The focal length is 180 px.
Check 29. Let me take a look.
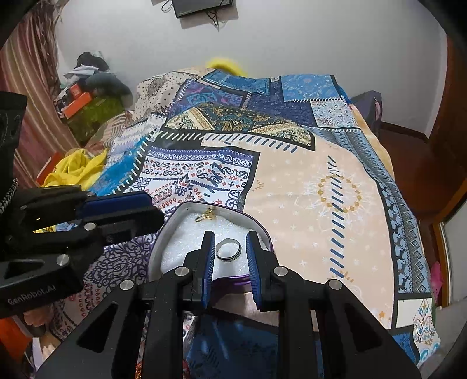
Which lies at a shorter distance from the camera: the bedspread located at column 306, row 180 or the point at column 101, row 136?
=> The bedspread located at column 306, row 180.
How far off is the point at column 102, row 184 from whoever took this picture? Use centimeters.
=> 24.2 centimetres.
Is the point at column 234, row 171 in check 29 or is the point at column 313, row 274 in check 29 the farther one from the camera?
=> The point at column 234, row 171 in check 29.
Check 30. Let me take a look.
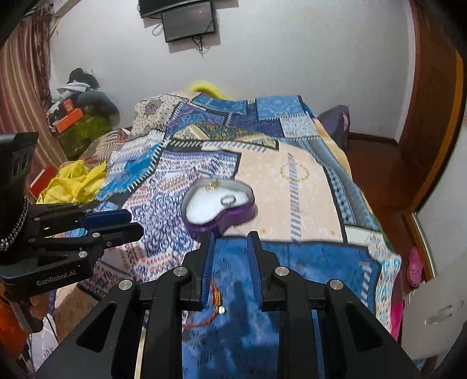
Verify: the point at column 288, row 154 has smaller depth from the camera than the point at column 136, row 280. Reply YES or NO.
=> NO.
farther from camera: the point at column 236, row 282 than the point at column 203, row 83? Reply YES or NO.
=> NO.
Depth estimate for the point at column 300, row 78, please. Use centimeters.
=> 113.5 centimetres.
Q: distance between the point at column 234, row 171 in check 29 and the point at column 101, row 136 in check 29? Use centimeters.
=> 109.2 centimetres.
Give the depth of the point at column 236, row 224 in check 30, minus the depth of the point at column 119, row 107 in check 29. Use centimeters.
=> -113.4 centimetres.
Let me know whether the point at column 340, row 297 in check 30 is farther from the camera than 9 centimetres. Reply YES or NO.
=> NO.
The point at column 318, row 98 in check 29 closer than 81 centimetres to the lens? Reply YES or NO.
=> YES.
